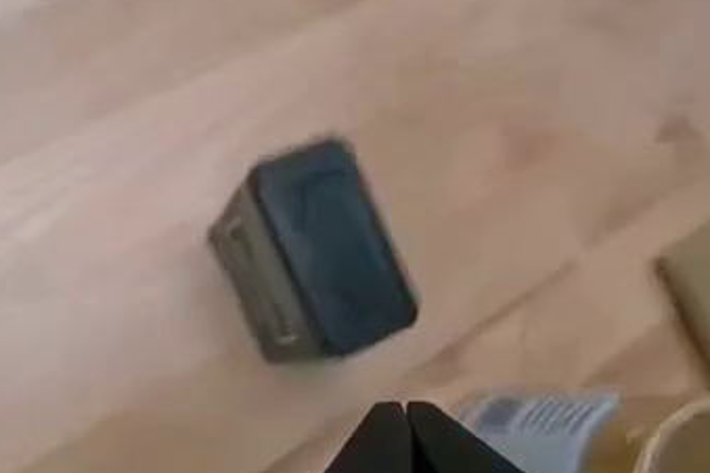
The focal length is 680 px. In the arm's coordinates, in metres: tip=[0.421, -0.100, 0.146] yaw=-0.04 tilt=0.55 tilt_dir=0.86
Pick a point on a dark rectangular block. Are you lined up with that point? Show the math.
Dark rectangular block: at (315, 256)
Going straight down, the gripper lands at: (214, 397)
Gap right in the picture ~ 0.010 m
Gap up in the picture ~ 0.039 m
Picture right, in the arm's axes = (cos(yaw), sin(yaw)) = (cos(-0.04), sin(-0.04)) = (0.999, -0.040)
Picture up, in the arm's axes = (-sin(yaw), cos(yaw)) = (0.040, 0.999)
Move = gap right * picture right + gap up * picture up = 0.010 * (0.999, -0.040) + 0.039 * (0.040, 0.999) = (0.012, 0.039) m
Target = tip + move = (0.421, -0.100) + (0.012, 0.039) = (0.433, -0.061) m
Length of the move = sqrt(0.012**2 + 0.039**2) = 0.041 m
Lined up (within 0.02 m)? 0.041 >= 0.02, so no
